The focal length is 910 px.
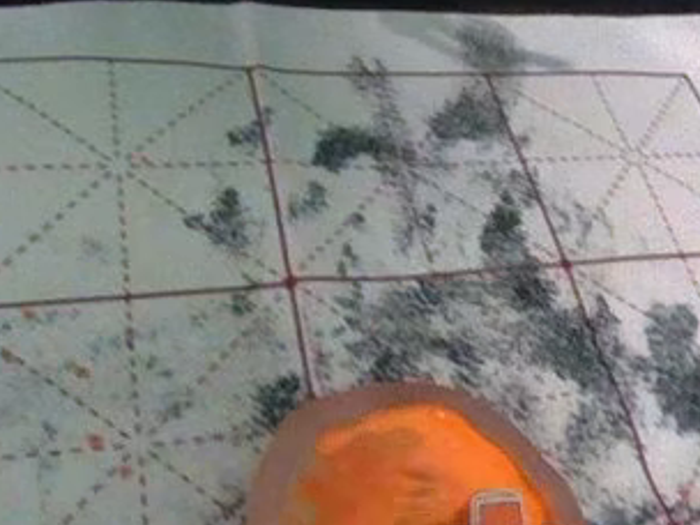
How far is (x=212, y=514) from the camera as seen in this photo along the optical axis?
0.246 metres

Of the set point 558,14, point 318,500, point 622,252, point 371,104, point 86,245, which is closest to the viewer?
point 318,500

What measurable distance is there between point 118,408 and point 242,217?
7.8 centimetres

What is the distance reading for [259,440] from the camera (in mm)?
261

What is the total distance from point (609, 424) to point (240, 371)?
11.5 cm

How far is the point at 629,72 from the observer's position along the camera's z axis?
0.390 metres

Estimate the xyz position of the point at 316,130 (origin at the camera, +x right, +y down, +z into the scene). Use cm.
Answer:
(-1.2, -4.9, 33.8)

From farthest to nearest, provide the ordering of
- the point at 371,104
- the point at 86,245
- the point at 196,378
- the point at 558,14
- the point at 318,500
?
the point at 558,14 > the point at 371,104 > the point at 86,245 > the point at 196,378 > the point at 318,500

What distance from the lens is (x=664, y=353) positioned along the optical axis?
29.9cm

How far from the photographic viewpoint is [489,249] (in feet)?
1.036

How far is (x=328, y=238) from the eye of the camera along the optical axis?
0.308m

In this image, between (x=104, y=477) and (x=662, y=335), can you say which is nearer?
(x=104, y=477)

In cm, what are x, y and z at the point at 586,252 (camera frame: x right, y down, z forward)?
(8.6, -0.4, 32.2)

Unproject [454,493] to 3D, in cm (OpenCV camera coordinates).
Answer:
(2.8, 6.3, 24.3)

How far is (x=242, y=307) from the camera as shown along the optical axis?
11.31 inches

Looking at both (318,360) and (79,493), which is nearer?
(79,493)

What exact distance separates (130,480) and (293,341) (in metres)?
0.063

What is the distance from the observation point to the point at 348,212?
12.45 inches

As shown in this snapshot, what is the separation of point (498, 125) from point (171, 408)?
0.172 meters

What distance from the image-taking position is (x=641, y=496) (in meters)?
0.265

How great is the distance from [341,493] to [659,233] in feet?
0.551

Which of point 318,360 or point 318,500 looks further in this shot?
point 318,360

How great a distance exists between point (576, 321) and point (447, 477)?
0.085 meters
